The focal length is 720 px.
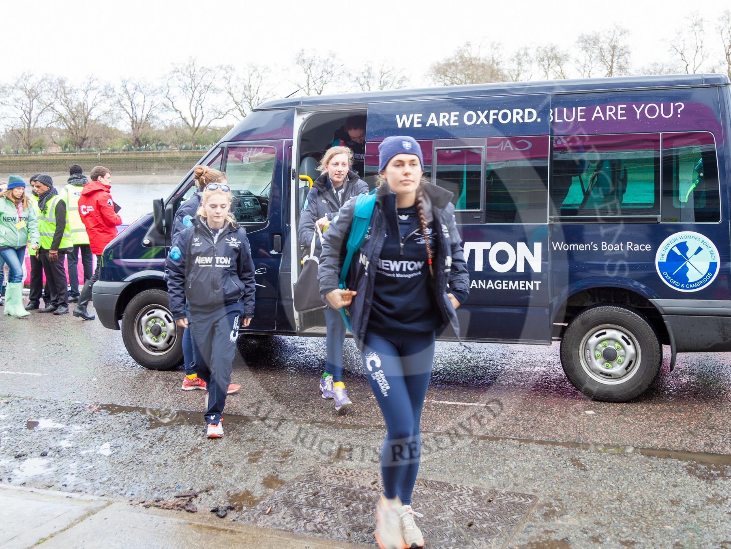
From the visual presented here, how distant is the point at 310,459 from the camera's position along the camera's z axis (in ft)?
14.5

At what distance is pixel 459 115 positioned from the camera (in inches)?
223

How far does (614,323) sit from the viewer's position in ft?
18.0

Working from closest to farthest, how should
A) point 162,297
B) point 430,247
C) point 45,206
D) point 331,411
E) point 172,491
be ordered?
point 430,247 → point 172,491 → point 331,411 → point 162,297 → point 45,206

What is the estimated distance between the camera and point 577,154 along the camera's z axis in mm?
5405

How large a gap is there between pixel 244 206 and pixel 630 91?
3.33 metres

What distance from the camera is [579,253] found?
5440 mm

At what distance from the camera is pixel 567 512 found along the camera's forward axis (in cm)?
360

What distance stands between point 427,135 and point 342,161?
2.56ft

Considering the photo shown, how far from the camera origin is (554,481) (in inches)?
157

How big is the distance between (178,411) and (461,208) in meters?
2.69

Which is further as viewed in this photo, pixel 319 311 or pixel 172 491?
pixel 319 311

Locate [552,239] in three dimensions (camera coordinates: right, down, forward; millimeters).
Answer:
(1433, -270, 5478)

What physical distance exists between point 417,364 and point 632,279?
2760mm

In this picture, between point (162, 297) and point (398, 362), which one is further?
point (162, 297)

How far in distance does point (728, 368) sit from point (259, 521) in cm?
482

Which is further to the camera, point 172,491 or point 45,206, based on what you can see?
point 45,206

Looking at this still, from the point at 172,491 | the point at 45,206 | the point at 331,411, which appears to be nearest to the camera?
the point at 172,491

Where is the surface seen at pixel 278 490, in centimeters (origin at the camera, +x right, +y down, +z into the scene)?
(-48, 119, 396)

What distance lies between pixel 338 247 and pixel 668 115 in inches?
125

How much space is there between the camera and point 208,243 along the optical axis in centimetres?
491

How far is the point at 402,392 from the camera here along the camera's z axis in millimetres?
3226

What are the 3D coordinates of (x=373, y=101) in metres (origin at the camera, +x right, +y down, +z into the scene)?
(0.07, -1.44, 5.94)
